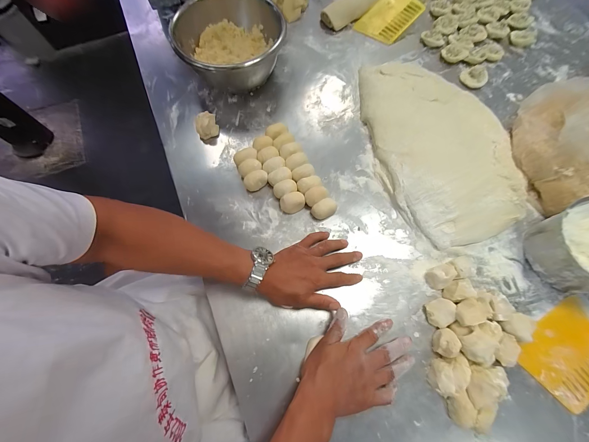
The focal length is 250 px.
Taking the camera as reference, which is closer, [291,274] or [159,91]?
[291,274]

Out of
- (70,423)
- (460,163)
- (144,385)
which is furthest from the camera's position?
(460,163)

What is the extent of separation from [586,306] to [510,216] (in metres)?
0.194

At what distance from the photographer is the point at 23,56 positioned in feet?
5.765

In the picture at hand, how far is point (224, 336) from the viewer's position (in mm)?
421

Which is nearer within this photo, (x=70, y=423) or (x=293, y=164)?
(x=70, y=423)

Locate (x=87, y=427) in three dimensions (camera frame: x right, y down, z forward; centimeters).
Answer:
(-17.1, 17.0, 20.9)

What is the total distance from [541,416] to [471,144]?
0.467m

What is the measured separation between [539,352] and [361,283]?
30.1cm

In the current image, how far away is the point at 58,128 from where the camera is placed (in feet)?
5.463

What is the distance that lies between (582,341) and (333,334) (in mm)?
419

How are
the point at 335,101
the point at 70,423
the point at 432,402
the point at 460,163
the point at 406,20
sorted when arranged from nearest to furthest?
1. the point at 70,423
2. the point at 432,402
3. the point at 460,163
4. the point at 335,101
5. the point at 406,20

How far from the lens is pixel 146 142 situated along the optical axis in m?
1.724

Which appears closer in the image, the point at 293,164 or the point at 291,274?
the point at 291,274

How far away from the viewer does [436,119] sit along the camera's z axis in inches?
20.65

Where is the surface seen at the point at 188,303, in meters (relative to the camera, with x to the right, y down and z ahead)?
(-0.200, 0.154, 0.476)

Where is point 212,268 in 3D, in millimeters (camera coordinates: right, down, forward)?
(-121, 70, 375)

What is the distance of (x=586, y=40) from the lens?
0.693 m

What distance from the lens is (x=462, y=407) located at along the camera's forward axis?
37.0cm

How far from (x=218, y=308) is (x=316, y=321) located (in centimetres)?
17.0

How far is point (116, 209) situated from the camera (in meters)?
0.328

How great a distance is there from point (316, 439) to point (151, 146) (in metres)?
1.883

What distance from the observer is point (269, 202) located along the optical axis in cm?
51.8
